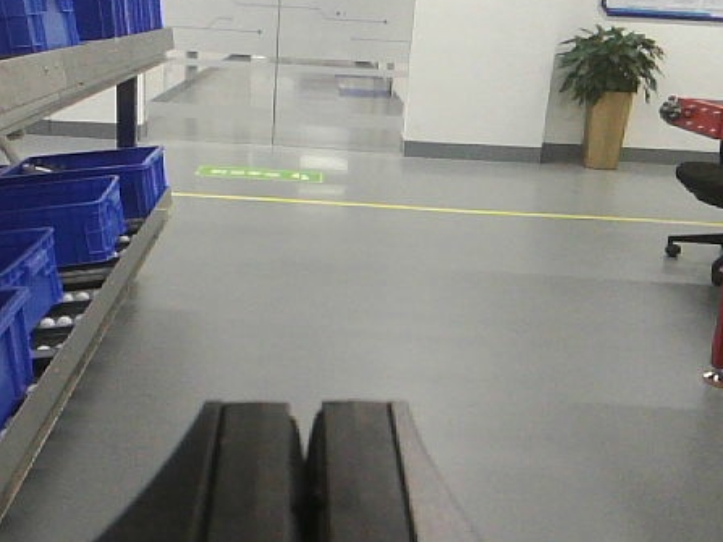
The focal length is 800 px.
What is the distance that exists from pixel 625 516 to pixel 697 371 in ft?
2.910

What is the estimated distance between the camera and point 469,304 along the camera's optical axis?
287.4 cm

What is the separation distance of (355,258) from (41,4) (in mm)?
1985

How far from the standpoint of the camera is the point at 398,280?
10.058 ft

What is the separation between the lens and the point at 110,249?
201.6 cm

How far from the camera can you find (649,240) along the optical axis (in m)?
3.859

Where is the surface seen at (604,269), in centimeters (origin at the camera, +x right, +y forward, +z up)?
(98.8, 339.0, 1.1)

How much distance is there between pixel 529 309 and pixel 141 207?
54.68 inches

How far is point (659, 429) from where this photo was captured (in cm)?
214.7

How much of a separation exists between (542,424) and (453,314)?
720 mm

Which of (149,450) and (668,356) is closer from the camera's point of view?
(149,450)

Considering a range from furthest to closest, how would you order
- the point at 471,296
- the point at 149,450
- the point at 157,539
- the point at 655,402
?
the point at 471,296 > the point at 655,402 > the point at 149,450 > the point at 157,539

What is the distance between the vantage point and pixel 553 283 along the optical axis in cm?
315.9

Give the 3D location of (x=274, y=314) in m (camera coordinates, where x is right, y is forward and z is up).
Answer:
(-0.287, 2.645, -0.145)

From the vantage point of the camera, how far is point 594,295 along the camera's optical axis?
3.089m

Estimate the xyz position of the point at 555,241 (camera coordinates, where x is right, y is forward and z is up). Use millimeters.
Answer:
(883, 3752, 137)

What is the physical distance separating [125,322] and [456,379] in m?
1.034

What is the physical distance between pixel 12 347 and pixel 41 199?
97.4 cm

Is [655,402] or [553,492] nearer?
[553,492]

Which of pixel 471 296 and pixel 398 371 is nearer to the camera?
pixel 398 371

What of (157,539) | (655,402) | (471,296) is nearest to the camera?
(157,539)

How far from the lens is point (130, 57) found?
1.922 metres

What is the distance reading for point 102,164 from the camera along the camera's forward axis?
2557 millimetres
